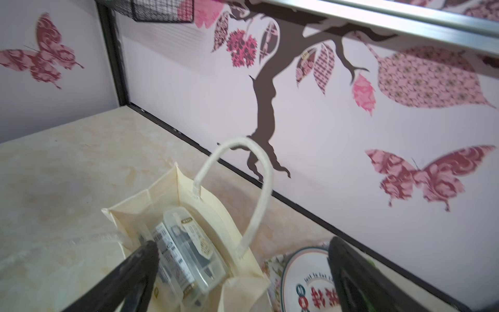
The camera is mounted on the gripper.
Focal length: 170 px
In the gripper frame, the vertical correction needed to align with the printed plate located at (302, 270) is 0.272 m down.
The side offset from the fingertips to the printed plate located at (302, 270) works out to 0.118 m to the right.
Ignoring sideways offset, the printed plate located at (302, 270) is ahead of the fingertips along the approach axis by 0.154 m.
